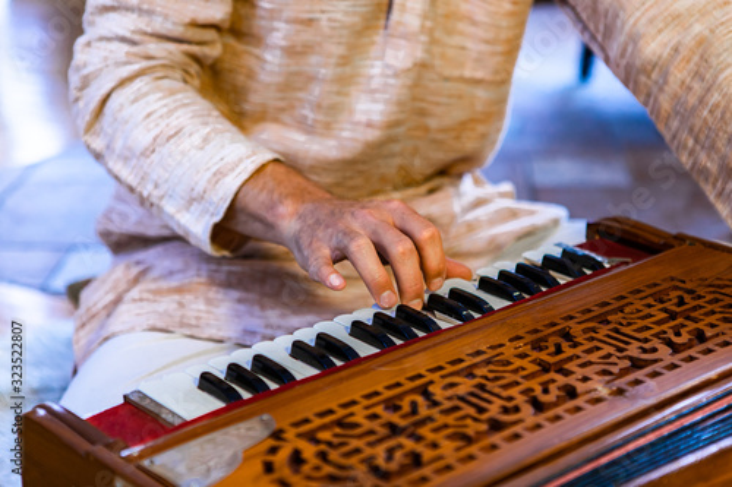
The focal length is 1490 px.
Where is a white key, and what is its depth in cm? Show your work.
Location: (180, 395)
Endpoints: (141, 383), (221, 407)
Size in pixels = sqrt((221 - 141)**2 + (407 - 383)**2) = 84 px
Real size ~ 6.9 cm
Distance from the camera = focal length * real size / size in pixels = 1490 * 6.9 / 84 = 122.4 cm
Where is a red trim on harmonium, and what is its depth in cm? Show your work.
Location: (152, 427)
Endpoints: (104, 432), (644, 252)
Size in pixels = sqrt((644 - 104)**2 + (432 - 252)**2) = 569 px
Real size ~ 45.4 cm
Distance from the camera = focal length * real size / size in pixels = 1490 * 45.4 / 569 = 118.9 cm
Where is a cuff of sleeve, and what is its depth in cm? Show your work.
Location: (217, 198)
Endpoints: (192, 243), (249, 144)
Size in pixels = sqrt((249 - 192)**2 + (243 - 144)**2) = 114 px
Real size ~ 11.7 cm
Distance from the camera = focal length * real size / size in pixels = 1490 * 11.7 / 114 = 152.9 cm
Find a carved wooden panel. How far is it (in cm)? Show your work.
Location: (507, 388)
Endpoints: (270, 476), (731, 304)
Size in pixels = sqrt((731 - 270)**2 + (476 - 304)**2) = 492 px
Real size ~ 39.0 cm
Distance from the camera = focal length * real size / size in pixels = 1490 * 39.0 / 492 = 118.1 cm
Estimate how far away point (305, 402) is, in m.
1.170
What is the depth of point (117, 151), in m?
1.587
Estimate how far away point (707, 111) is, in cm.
159.4
